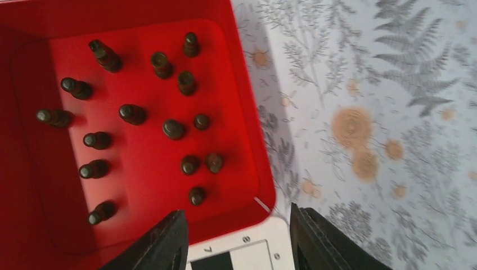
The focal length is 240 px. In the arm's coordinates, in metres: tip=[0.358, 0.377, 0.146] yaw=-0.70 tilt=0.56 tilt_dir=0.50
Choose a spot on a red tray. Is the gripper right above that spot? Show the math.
Red tray: at (48, 27)
Where the gripper would land: (215, 183)
Gap right in the image ≈ -0.134 m
Gap up in the image ≈ 0.128 m
Image right, in the arm's axes = (cos(yaw), sin(yaw)) = (cos(-0.70), sin(-0.70)) = (0.765, -0.644)
Image up, in the arm's axes = (-sin(yaw), cos(yaw)) = (0.644, 0.765)
Move = gap right * image right + gap up * image up = -0.134 * (0.765, -0.644) + 0.128 * (0.644, 0.765) = (-0.020, 0.184) m
Goal = tip + move = (0.358, 0.377) + (-0.020, 0.184) = (0.338, 0.561) m
Length of the move = sqrt((-0.020)^2 + 0.184^2) = 0.185 m
Lined up (within 0.02 m)? 0.185 >= 0.02, so no
